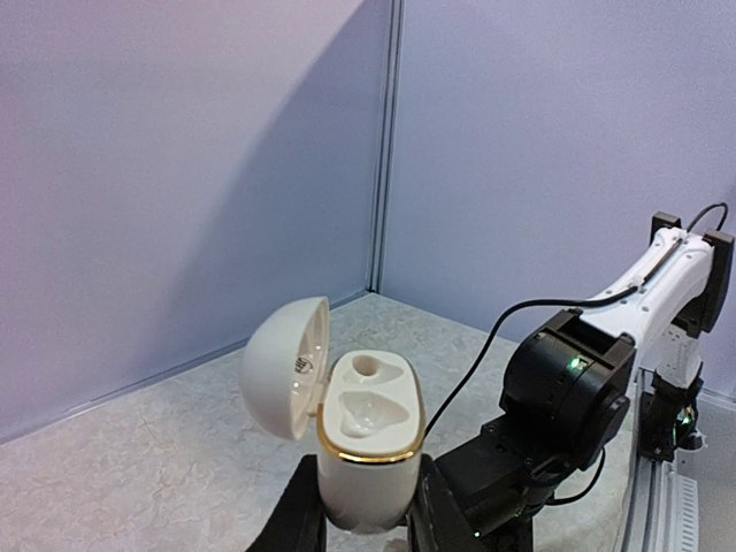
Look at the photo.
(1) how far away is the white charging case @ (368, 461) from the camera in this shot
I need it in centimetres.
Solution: It's roughly 6.5 cm from the lens.
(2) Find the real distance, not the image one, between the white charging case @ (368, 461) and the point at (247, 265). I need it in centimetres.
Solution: About 72.3 cm, straight-line.
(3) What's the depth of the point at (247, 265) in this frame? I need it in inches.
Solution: It's roughly 29.5 in from the lens.
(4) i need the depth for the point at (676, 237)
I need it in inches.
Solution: The camera is 11.1 in from the point at (676, 237).
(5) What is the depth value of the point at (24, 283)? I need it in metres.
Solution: Maybe 0.406 m.
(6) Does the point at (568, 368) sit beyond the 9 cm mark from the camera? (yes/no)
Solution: Yes
